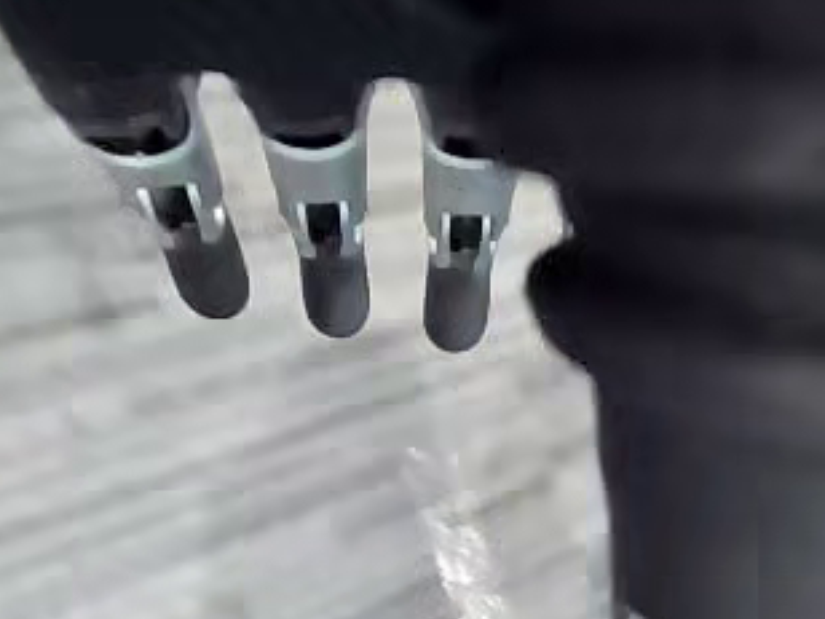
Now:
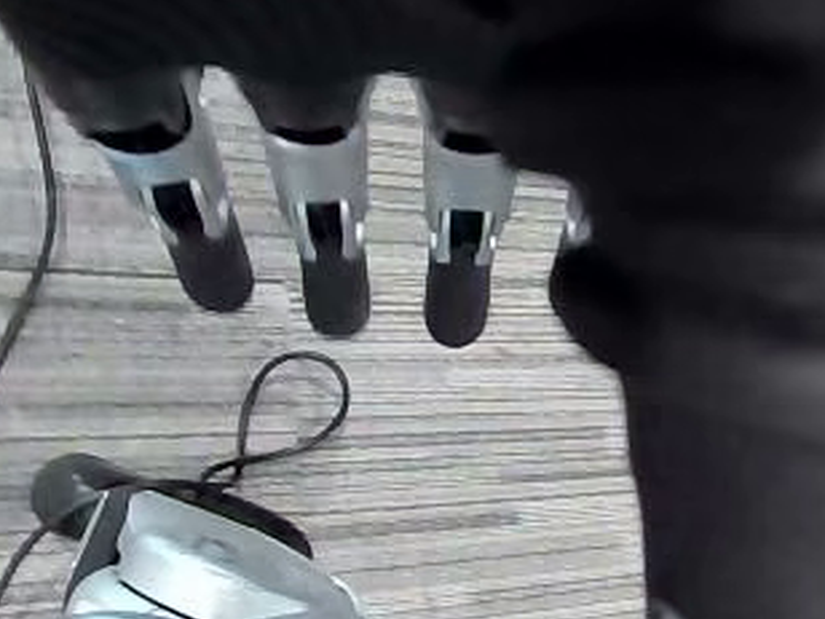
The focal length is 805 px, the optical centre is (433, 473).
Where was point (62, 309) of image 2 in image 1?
out of view
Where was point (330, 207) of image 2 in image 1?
on the gripper
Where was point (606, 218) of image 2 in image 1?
on the gripper
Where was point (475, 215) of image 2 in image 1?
on the gripper
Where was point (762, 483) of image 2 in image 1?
on the gripper
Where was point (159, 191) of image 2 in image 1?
on the gripper
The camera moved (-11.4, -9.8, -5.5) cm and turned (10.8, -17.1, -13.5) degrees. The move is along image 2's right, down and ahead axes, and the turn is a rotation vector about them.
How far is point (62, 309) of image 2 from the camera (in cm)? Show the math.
Match in image 1: out of view, so can't triangulate
Estimated depth ≈ 56.4 cm
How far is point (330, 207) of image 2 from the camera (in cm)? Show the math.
Match in image 1: it moves with the camera, so can't triangulate
Estimated depth ≈ 15.5 cm
